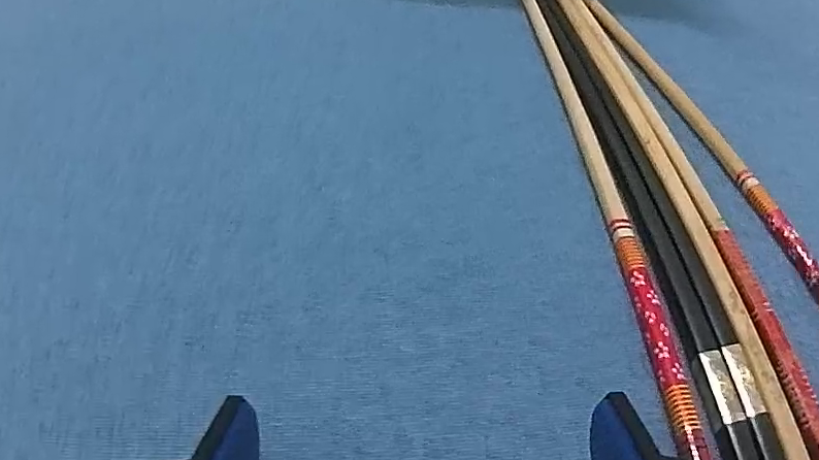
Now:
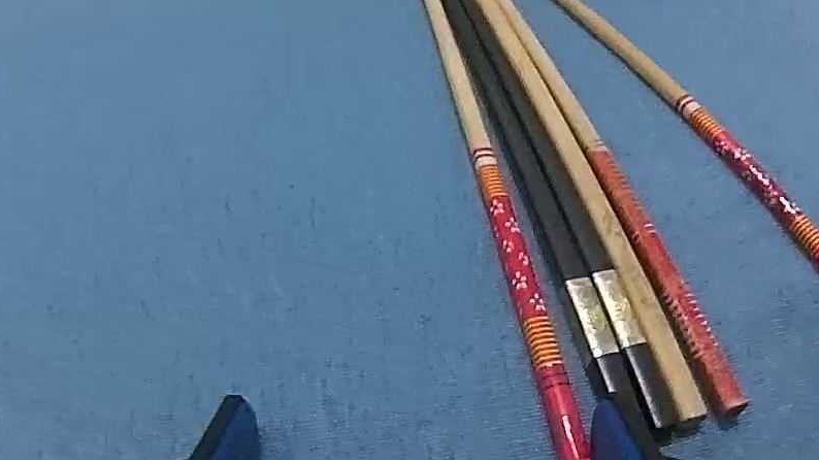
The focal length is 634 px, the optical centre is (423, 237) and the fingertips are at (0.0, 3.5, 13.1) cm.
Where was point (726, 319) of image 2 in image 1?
out of view
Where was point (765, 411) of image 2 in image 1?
out of view
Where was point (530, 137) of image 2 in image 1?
[661, 212]
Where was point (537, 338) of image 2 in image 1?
[674, 403]
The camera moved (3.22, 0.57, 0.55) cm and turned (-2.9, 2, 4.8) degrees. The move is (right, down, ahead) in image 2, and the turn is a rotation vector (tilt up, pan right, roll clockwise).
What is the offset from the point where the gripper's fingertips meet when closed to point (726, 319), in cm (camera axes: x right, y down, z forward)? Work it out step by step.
Match in image 1: out of view, so can't triangulate
Estimated depth ≈ 13.8 cm
Right of the camera ≈ 7.2 cm
Down from the camera ≈ 2.0 cm
From the fingertips = (right, down, depth) − fingertips = (7.2, 2.0, 13.8) − (0.0, 3.5, 13.1) = (7.2, -1.5, 0.7) cm
Between the fingers? no
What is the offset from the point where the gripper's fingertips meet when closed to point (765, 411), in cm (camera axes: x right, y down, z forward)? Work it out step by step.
Match in image 1: out of view, so can't triangulate
Estimated depth ≈ 12.3 cm
Right of the camera ≈ 7.7 cm
Down from the camera ≈ 3.9 cm
From the fingertips = (right, down, depth) − fingertips = (7.7, 3.9, 12.3) − (0.0, 3.5, 13.1) = (7.7, 0.4, -0.8) cm
Between the fingers? no
